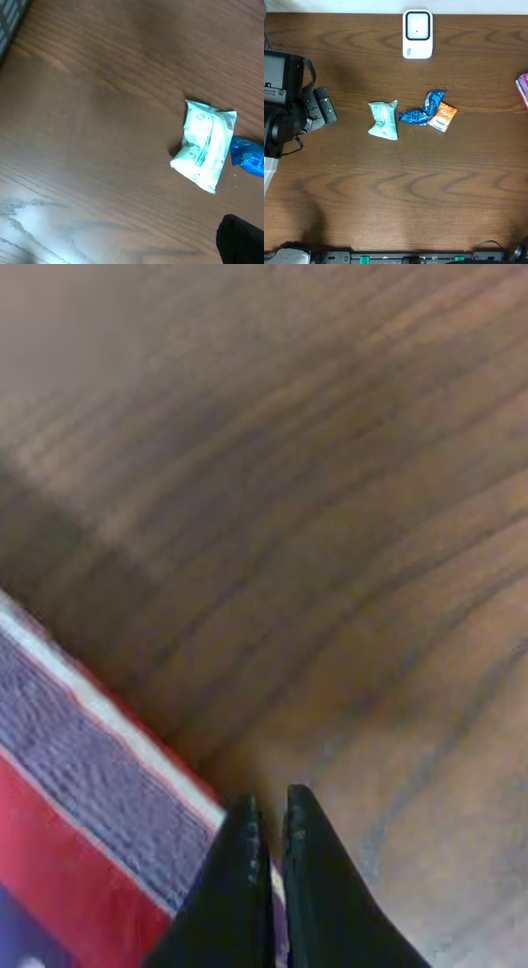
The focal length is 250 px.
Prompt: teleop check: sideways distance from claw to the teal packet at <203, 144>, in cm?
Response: right: 14.9 centimeters

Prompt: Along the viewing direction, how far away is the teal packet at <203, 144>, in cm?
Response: roughly 34.7 centimeters

